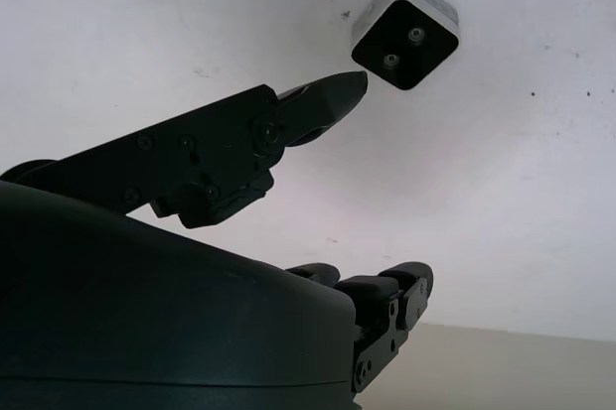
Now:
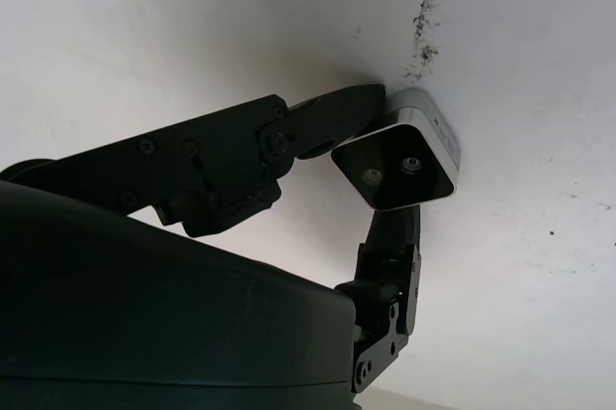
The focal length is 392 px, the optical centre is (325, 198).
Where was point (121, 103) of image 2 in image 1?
[136, 33]
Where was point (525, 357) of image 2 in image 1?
[524, 245]
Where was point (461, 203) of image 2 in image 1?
[451, 77]
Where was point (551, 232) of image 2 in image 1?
[532, 93]
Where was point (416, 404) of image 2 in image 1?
[431, 329]
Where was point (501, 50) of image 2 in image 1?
out of view
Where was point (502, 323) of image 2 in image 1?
[500, 208]
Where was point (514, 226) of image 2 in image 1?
[499, 94]
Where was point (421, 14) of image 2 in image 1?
out of view
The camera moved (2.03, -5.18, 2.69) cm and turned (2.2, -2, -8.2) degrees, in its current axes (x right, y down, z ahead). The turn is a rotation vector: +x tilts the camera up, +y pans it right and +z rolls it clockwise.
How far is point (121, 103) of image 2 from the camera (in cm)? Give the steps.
In image 1: (136, 33)
Lens distortion: small
Without the rotation = (136, 33) rotated by (-2.2, 2, 8.2) degrees = (179, 29)
Parallax in y = 29 - 103 = -74 px
Pixels from centre = 29 - 198 = -169 px
Depth = (focal length × move down - pixels from centre × move ahead) / parallax = (392 × (-5.18) - (-169) × 2.69) / (-74) = (-2030.56 - (-454.61)) / (-74) = -1575.95 / (-74) = 21.3 cm
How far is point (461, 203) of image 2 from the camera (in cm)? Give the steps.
In image 1: (451, 77)
Lens distortion: small
Without the rotation = (451, 77) rotated by (-2.2, 2, 8.2) degrees = (480, 112)
Parallax in y = 112 - 203 = -91 px
Pixels from centre = 112 - 198 = -86 px
Depth = (focal length × move down - pixels from centre × move ahead) / parallax = (392 × (-5.18) - (-86) × 2.69) / (-91) = (-2030.56 - (-231.34)) / (-91) = -1799.22 / (-91) = 19.8 cm
